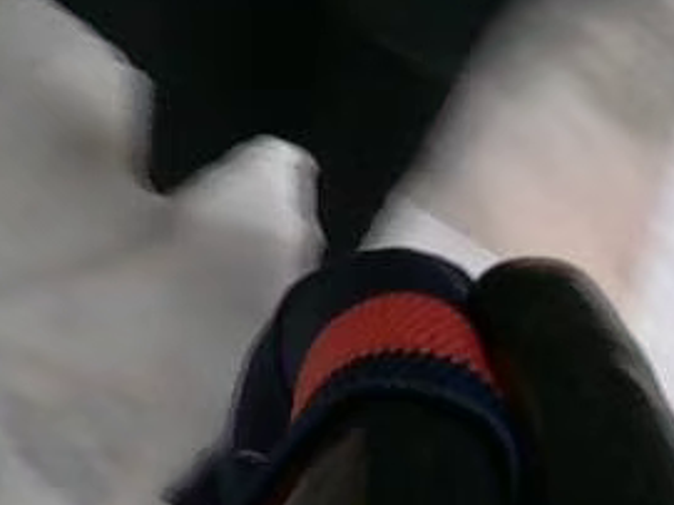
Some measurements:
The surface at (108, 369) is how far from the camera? 65.3 cm
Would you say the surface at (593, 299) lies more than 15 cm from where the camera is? no
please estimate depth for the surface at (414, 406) 6.5 cm
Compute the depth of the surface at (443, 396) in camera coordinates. 6.5 cm
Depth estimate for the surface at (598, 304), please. 8.6 cm
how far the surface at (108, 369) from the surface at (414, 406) 61.2 cm
